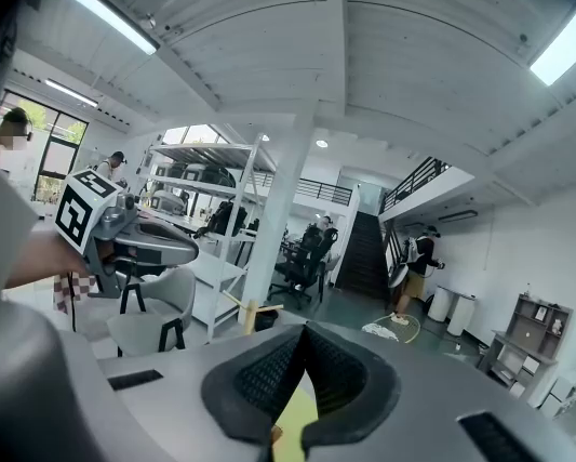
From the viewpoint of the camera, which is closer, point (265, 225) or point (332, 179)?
point (265, 225)

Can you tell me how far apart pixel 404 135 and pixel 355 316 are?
2472 millimetres

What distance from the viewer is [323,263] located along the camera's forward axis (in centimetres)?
234.9

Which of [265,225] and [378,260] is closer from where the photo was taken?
[265,225]

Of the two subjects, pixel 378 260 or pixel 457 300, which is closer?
pixel 457 300

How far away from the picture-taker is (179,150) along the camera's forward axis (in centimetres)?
186.1

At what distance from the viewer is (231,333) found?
1.58m

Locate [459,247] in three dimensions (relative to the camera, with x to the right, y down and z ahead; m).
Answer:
(3.759, 0.295, 2.465)

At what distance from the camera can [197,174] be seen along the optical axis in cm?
177.8

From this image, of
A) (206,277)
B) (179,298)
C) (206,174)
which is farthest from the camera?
(206,174)

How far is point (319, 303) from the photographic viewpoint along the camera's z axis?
2.30 metres

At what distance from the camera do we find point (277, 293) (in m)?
2.14

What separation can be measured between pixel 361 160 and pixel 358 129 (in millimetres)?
5433

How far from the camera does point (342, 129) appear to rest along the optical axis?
1810 mm

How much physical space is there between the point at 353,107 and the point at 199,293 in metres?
2.98

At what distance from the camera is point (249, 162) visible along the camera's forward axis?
140.8 centimetres

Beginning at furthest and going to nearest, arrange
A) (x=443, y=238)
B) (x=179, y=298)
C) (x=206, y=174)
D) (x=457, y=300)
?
(x=443, y=238) > (x=457, y=300) > (x=206, y=174) > (x=179, y=298)

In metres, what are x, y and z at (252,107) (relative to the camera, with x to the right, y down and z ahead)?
(-0.532, -1.715, 2.017)

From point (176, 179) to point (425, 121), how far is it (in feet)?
9.38

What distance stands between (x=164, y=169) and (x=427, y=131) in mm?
3404

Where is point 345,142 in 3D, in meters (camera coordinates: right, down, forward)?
(2.378, -3.878, 6.386)

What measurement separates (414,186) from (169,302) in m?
5.65

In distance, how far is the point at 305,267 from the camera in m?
2.00
